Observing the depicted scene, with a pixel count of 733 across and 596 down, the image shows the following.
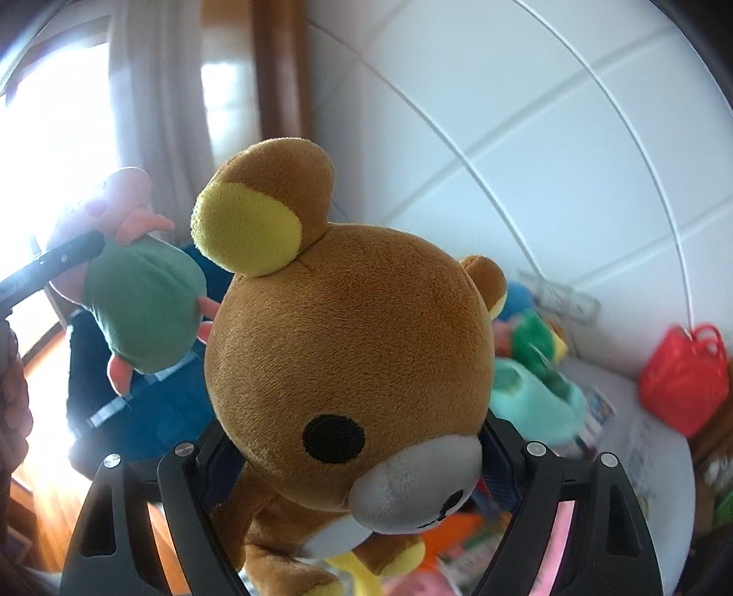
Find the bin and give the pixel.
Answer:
(147, 413)

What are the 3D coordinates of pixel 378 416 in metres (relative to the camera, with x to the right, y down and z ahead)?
(0.004, 0.026, 0.068)

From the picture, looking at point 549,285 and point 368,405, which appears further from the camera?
point 549,285

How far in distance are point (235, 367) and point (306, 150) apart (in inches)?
2.49

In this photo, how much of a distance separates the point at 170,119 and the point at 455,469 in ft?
5.634

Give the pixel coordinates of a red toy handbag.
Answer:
(685, 381)

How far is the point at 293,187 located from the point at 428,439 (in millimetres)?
76

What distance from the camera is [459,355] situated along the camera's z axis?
0.244 ft

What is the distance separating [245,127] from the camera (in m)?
0.674

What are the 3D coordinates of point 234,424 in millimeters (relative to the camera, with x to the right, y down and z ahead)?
(-37, 33, 73)

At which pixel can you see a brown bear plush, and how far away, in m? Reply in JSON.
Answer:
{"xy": [348, 358], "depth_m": 0.068}

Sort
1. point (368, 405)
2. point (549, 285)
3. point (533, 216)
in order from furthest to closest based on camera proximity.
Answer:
point (549, 285) → point (533, 216) → point (368, 405)

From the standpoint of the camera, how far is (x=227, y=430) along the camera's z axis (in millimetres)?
76

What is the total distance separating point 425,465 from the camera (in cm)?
6.8

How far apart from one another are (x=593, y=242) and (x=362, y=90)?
719 millimetres

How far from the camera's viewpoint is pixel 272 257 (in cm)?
7.3

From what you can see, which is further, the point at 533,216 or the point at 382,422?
the point at 533,216

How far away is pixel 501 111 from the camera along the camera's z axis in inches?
18.17

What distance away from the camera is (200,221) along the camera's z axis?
0.062 meters

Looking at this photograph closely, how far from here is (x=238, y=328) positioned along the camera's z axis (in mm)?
76
